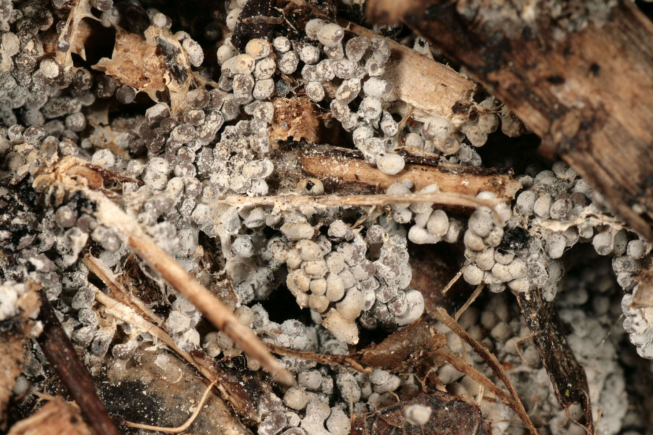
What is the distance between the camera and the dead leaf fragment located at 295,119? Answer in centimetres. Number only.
3.6
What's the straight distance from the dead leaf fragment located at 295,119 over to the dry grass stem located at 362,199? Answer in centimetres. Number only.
0.5
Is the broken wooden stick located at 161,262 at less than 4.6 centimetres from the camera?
yes
